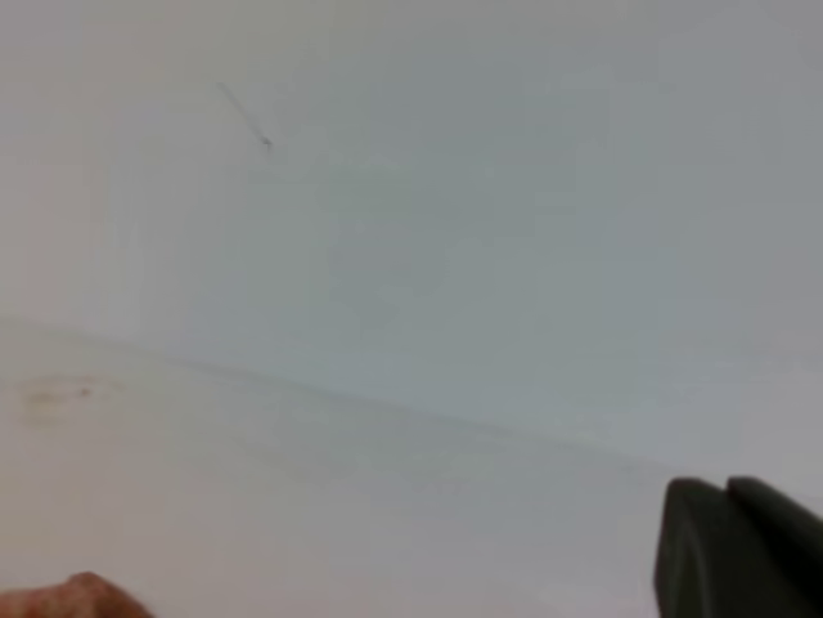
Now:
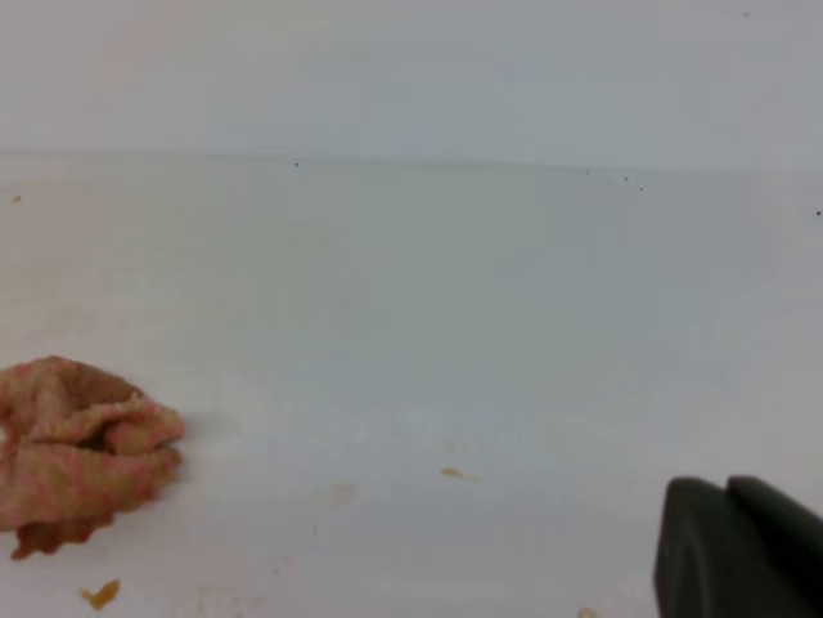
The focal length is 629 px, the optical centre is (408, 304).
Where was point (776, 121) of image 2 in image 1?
out of view
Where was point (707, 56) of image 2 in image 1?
out of view
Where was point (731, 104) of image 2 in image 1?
out of view
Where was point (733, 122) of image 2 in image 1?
out of view
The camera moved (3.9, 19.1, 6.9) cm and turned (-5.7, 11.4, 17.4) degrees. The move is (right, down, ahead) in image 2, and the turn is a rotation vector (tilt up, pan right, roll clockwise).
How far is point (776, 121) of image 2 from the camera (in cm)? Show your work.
Same point in image 1: out of view, so can't triangulate
Estimated depth ≈ 46.2 cm
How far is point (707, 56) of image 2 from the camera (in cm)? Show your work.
Same point in image 1: out of view, so can't triangulate
Estimated depth ≈ 44.5 cm
